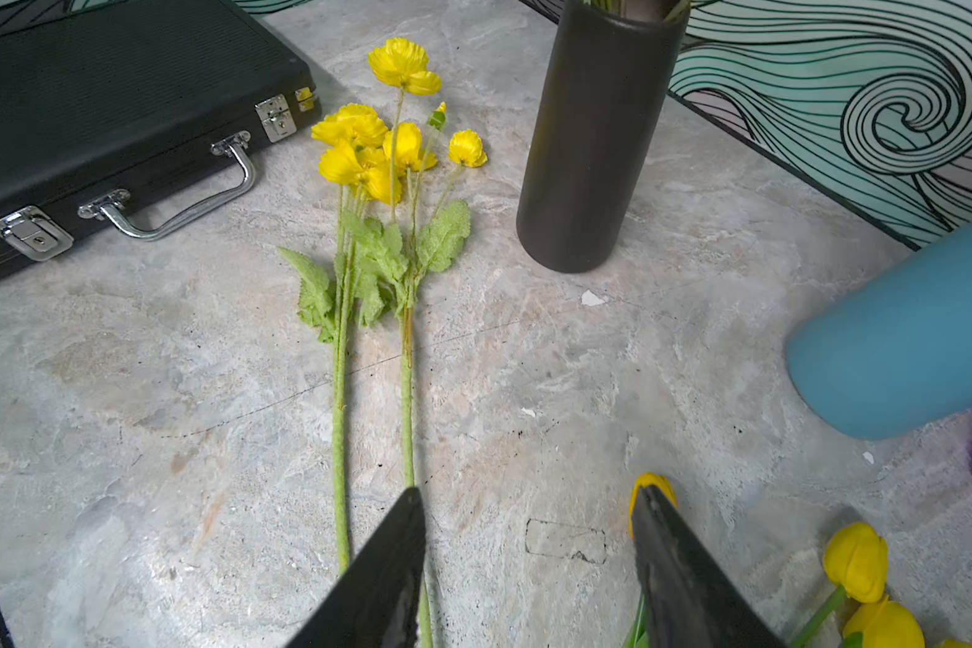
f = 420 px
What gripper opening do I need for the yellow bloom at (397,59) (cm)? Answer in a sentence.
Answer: I'd estimate 5.0cm.
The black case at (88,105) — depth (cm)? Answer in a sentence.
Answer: That's 34.2cm.
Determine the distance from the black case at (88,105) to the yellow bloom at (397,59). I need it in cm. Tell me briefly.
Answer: roughly 25.3cm
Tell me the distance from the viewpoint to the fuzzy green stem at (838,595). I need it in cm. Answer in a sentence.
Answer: That's 27.4cm.
